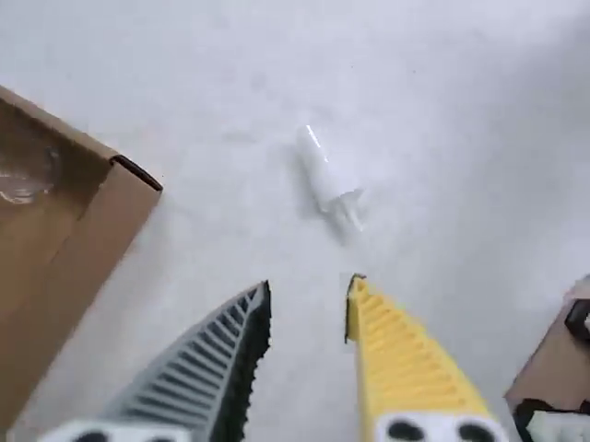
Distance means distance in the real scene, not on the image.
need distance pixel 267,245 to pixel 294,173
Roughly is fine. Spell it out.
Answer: four centimetres
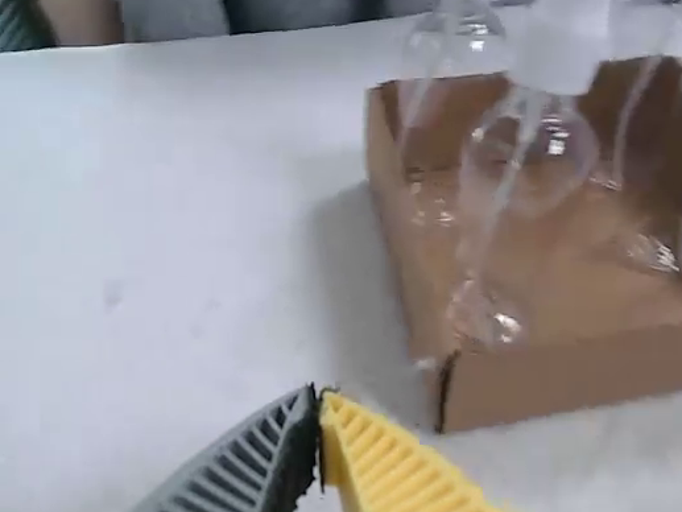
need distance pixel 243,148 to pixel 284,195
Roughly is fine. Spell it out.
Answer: six centimetres
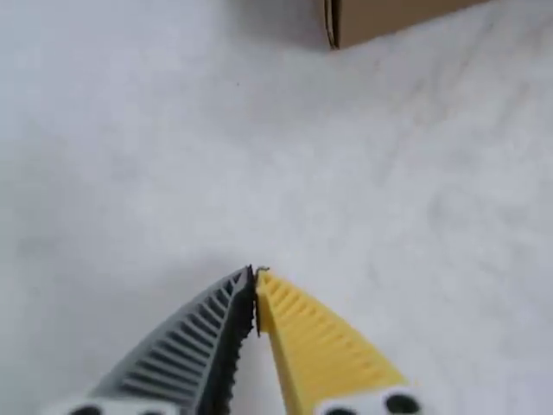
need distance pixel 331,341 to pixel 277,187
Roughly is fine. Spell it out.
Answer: nine centimetres
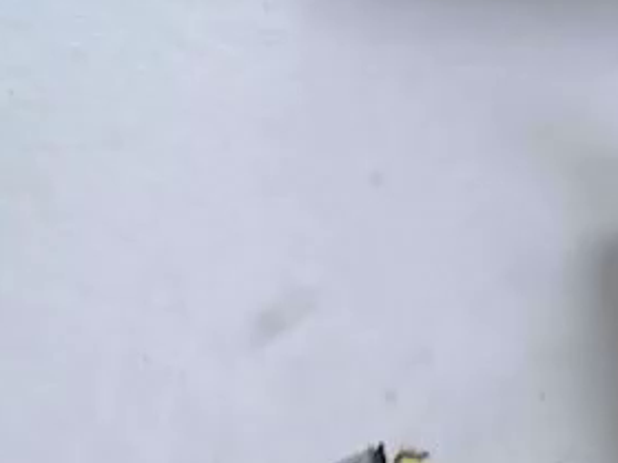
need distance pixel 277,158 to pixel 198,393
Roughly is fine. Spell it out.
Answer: twelve centimetres
